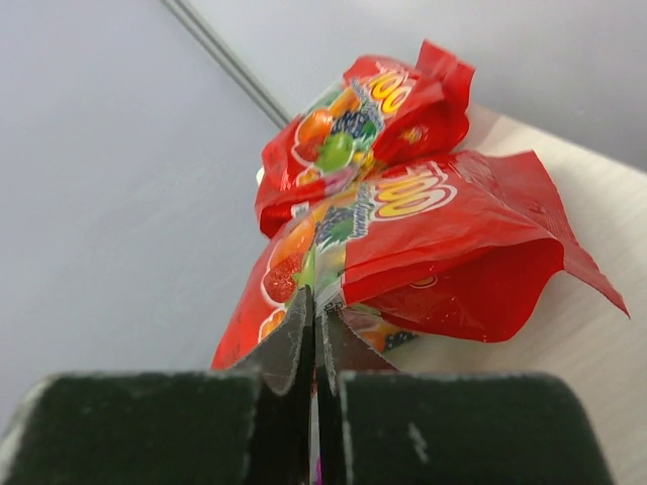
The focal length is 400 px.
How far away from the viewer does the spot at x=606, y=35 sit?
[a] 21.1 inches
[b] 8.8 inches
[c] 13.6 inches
c
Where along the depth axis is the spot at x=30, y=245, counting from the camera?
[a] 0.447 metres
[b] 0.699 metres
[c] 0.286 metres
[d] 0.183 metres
b
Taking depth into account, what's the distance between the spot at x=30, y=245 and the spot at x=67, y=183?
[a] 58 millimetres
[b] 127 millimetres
b
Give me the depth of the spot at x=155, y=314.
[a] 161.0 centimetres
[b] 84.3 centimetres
b
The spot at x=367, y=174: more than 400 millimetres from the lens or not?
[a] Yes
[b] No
b
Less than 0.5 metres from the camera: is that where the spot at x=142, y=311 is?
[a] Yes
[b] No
b
